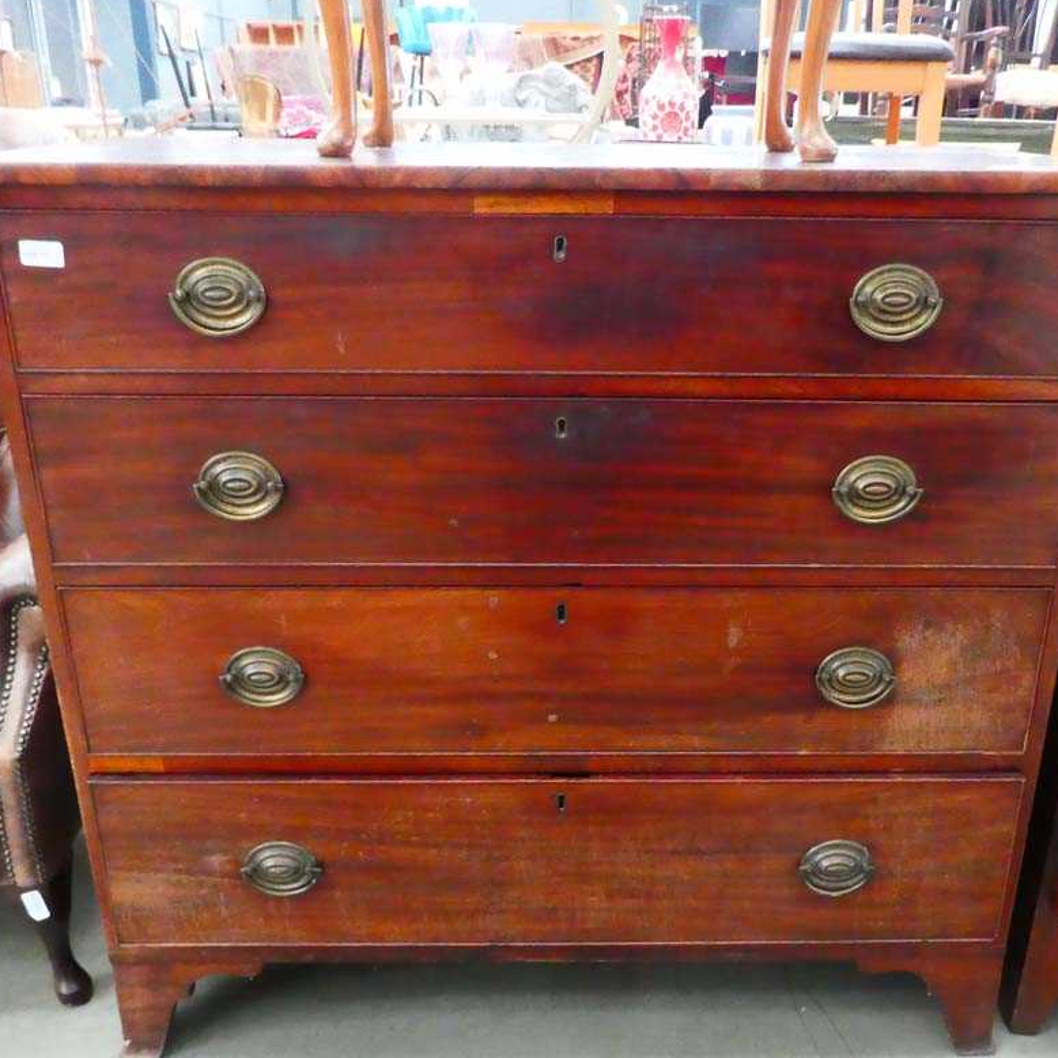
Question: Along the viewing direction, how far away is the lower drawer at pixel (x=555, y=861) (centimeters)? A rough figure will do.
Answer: 147 centimeters.

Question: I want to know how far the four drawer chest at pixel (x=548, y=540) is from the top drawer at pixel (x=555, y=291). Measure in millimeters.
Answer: 237 millimeters.

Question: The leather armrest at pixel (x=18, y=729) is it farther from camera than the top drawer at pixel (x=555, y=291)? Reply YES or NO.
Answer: YES.

